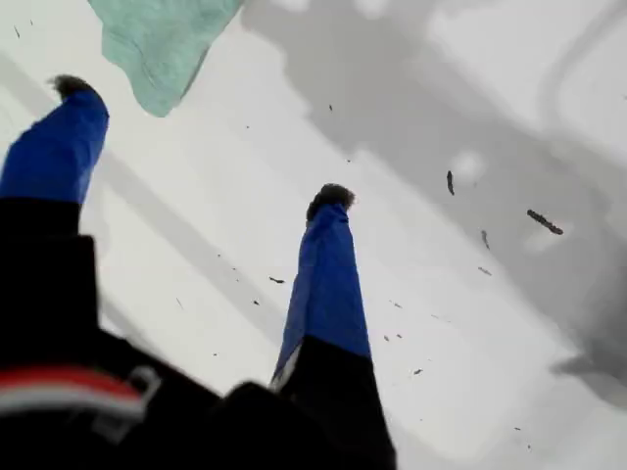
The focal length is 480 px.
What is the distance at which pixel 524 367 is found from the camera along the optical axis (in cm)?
23.0

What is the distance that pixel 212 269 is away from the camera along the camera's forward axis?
0.321 meters

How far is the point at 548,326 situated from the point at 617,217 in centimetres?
5.9

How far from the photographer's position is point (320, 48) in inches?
7.98

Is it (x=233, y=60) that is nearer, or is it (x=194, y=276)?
(x=233, y=60)

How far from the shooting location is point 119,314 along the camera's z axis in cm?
42.6

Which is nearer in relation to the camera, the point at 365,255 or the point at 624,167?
the point at 624,167

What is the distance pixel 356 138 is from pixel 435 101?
1.51 inches

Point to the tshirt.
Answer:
[156, 40]

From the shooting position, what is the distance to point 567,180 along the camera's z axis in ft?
0.592

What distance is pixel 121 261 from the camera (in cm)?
37.8

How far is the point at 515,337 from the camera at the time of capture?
0.224 metres

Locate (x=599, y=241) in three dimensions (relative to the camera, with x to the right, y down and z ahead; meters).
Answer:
(0.111, 0.002, 0.186)

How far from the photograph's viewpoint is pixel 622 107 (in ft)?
0.531

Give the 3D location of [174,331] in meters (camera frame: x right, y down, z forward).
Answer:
(-0.108, 0.077, 0.386)

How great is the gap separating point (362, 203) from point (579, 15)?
0.357ft

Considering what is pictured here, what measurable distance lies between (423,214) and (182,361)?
0.879 ft

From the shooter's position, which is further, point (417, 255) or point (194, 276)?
point (194, 276)
